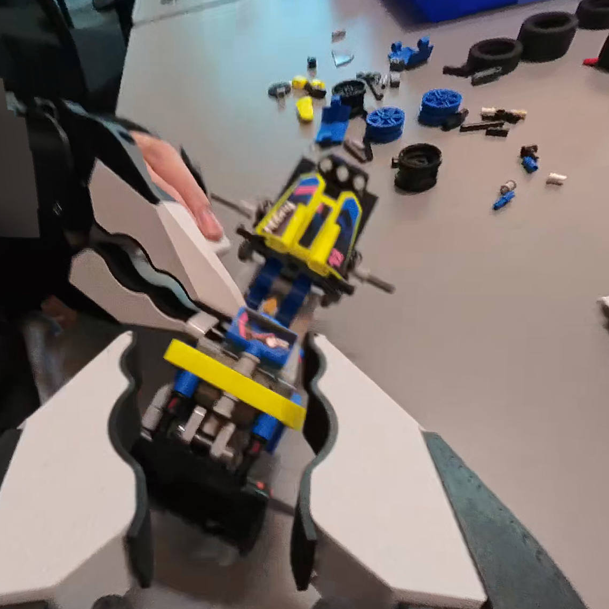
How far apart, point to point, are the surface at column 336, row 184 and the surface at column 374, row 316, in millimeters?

About 100 mm, straight-line.

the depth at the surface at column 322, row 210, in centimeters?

The depth is 19.2 cm.

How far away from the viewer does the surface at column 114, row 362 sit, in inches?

I'd say 4.1 in.

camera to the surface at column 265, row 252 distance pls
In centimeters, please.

The camera is 18.8 cm from the surface at column 265, row 252.

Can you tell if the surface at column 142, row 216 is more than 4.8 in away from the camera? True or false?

True

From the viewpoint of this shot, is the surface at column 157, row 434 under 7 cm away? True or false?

False

